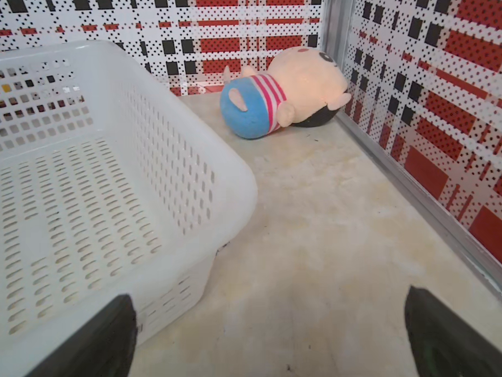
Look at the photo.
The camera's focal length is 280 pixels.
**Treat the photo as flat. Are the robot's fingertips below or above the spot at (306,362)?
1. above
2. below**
1. above

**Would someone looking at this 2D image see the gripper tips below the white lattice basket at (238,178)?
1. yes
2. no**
1. yes

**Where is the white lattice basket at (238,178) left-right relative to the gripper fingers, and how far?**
1.9cm to the left

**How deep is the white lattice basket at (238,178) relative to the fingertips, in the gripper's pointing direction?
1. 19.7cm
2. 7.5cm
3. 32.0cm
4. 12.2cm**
2. 7.5cm

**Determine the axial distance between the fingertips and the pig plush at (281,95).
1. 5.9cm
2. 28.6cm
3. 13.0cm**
2. 28.6cm

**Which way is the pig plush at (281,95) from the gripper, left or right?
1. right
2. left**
1. right

